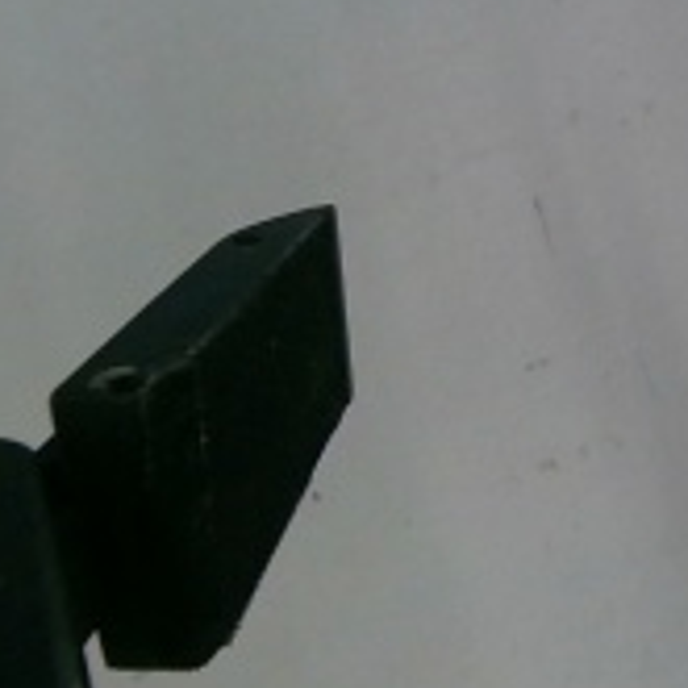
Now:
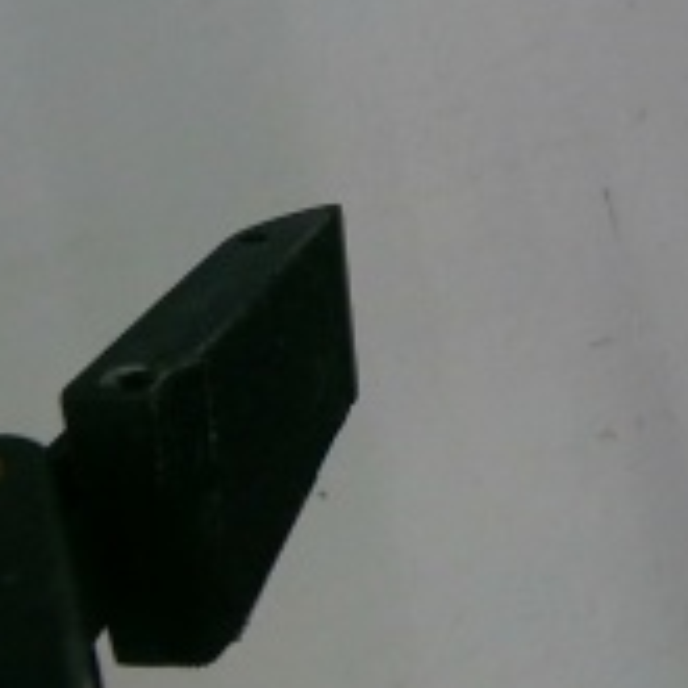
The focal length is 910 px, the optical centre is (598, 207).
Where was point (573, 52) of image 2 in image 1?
[496, 53]
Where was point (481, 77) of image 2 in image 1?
[398, 85]
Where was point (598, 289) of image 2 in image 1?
[532, 307]
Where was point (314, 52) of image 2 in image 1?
[220, 69]
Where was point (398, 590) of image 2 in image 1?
[326, 642]
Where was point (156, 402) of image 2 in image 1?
on the gripper
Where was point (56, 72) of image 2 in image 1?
out of view
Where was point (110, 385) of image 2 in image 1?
on the gripper
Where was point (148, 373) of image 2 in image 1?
on the gripper
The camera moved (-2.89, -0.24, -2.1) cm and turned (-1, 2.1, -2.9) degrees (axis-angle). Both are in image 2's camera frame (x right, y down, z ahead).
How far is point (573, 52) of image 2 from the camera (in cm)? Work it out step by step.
In image 1: (496, 53)
Lens distortion: small
Corrected for the turn = (496, 53) rotated by (1, -2.1, 2.9) degrees = (470, 30)
Disparity in x = 470 − 573 = -103 px
Pixels from centre = 470 − 598 = -128 px
Depth = (focal length × move right − pixels from centre × move ahead) ÷ disparity = (910 × (-2.89) − (-128) × (-2.1)) ÷ (-103) = (-2629.9 − 268.8) ÷ (-103) = -2898.7 ÷ (-103) = 28.1 cm
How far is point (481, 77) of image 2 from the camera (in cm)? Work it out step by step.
In image 1: (398, 85)
Lens distortion: small
Corrected for the turn = (398, 85) rotated by (1, -2.1, 2.9) degrees = (369, 57)
Disparity in x = 369 − 481 = -112 px
Pixels from centre = 369 − 598 = -229 px
Depth = (focal length × move right − pixels from centre × move ahead) ÷ disparity = (910 × (-2.89) − (-229) × (-2.1)) ÷ (-112) = (-2629.9 − 480.9) ÷ (-112) = -3110.8 ÷ (-112) = 27.8 cm
